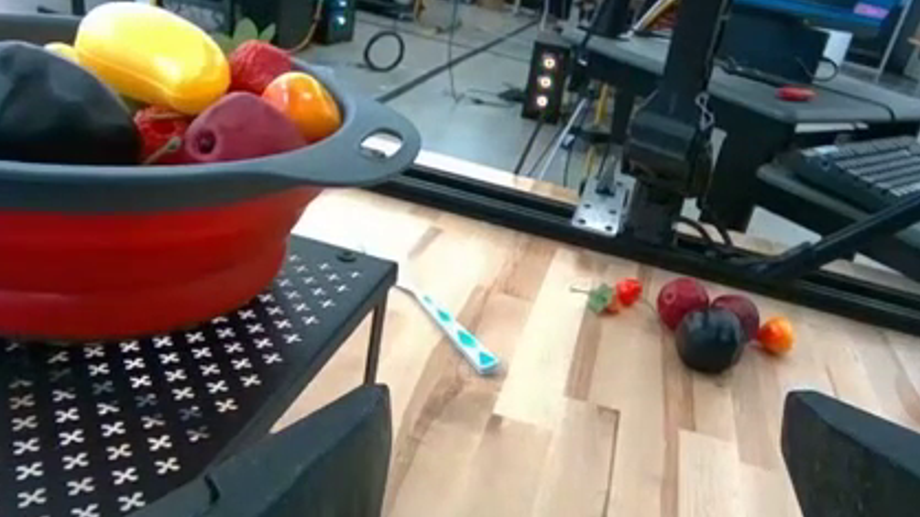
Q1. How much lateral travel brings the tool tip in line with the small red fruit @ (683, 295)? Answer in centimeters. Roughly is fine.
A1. Right: 10 cm

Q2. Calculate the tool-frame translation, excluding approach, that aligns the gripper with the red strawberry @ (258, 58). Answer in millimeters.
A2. Left: 121 mm, then up: 46 mm

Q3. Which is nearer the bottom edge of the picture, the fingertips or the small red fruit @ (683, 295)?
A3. The fingertips

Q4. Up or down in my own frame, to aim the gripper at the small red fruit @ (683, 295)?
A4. Down

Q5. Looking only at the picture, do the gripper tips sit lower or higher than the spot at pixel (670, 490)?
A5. Higher

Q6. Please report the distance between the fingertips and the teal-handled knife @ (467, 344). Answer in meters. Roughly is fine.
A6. 0.33 m

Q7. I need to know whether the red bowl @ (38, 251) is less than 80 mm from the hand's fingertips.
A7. No

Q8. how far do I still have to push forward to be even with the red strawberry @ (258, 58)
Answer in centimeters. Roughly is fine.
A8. 21 cm

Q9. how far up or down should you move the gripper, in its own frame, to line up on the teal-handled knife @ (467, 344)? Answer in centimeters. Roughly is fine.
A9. Down: 12 cm

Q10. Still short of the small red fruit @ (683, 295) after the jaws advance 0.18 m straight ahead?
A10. Yes

